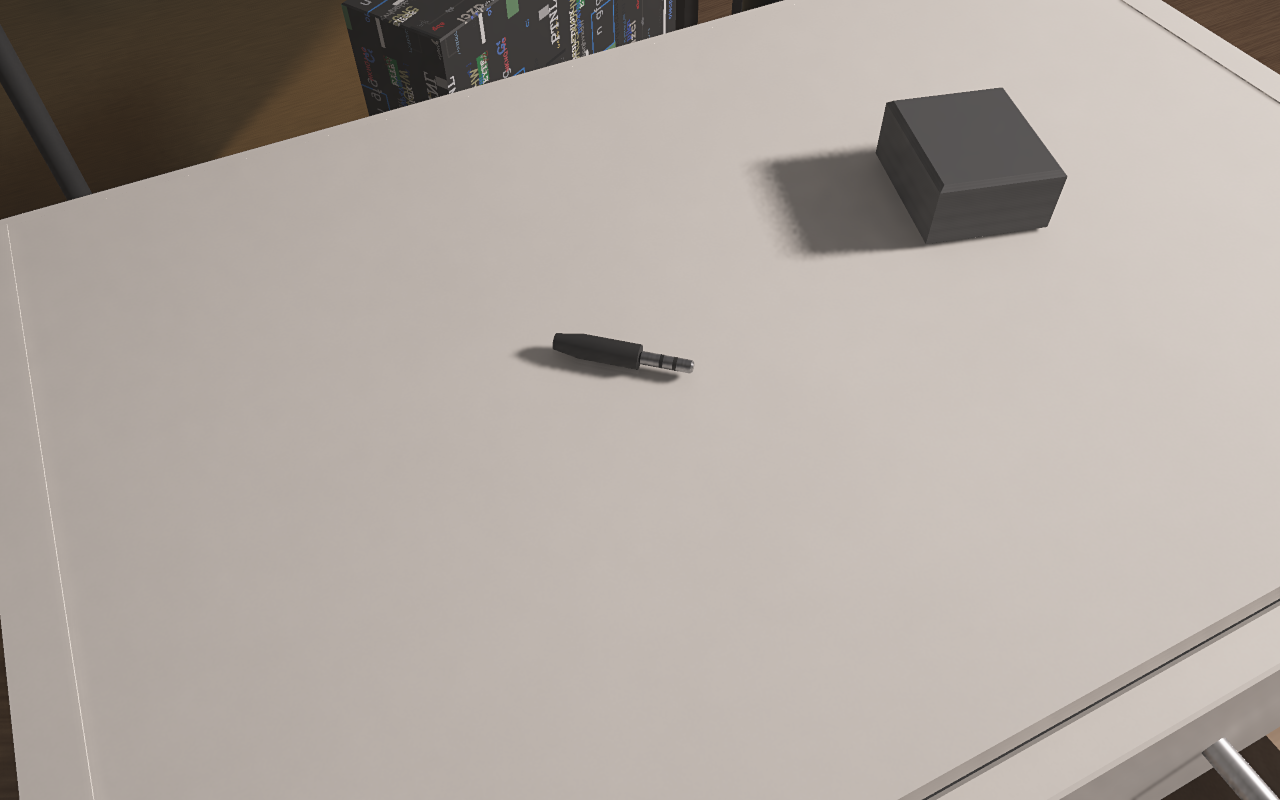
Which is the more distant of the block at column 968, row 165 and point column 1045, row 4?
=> Point column 1045, row 4.
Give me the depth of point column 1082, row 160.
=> 0.311 m.
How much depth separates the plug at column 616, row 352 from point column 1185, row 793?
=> 0.219 m.
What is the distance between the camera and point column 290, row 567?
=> 0.222 m.
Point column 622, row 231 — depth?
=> 0.292 m.
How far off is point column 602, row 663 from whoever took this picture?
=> 0.207 m.
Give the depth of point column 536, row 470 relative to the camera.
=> 0.238 m.
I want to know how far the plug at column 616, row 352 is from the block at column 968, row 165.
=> 0.112 m.
